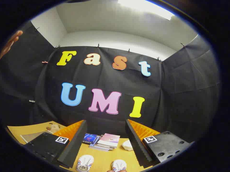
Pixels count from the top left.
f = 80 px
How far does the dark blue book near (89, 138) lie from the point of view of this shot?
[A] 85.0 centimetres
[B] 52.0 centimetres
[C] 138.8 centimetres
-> B
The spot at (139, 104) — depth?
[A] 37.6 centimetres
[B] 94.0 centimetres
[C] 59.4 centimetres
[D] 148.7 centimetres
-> B
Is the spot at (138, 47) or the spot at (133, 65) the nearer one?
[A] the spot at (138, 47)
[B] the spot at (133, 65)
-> B
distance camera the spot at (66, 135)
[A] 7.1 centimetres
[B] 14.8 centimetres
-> A
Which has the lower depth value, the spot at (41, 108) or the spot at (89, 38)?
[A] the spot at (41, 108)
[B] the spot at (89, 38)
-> A
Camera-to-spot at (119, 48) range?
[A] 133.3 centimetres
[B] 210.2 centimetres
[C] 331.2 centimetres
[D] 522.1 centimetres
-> A
